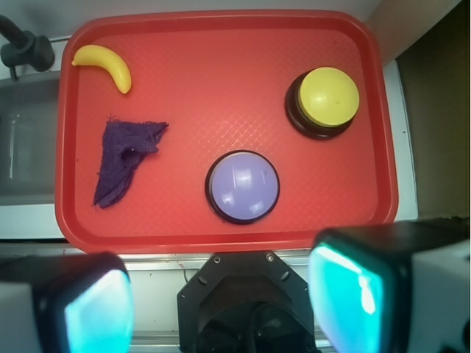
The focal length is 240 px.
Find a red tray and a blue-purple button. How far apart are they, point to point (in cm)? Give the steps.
Red tray: pixel (221, 44), depth ≈ 31.0 cm
Blue-purple button: pixel (243, 186), depth ≈ 26.3 cm
Gap in the image plane ≈ 18.5 cm
Depth gap = 31.0 - 26.3 = 4.7 cm
Total distance = √(gap in the image plane² + depth gap²) = √(18.5² + 4.7²) = 19.1 cm
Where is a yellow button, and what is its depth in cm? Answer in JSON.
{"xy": [327, 97], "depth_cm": 26.9}
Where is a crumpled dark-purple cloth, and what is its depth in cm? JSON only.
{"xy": [121, 158], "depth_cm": 28.7}
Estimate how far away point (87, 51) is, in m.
0.289
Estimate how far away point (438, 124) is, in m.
0.261
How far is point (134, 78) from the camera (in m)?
0.303
